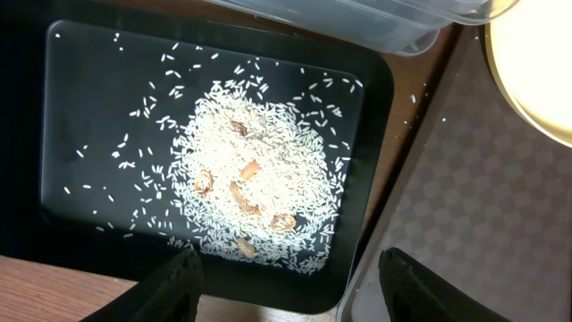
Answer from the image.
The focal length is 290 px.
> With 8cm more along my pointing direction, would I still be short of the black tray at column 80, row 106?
yes
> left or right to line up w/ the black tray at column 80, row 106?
left
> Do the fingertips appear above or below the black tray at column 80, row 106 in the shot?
below
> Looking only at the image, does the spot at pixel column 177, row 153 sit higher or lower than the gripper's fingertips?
higher
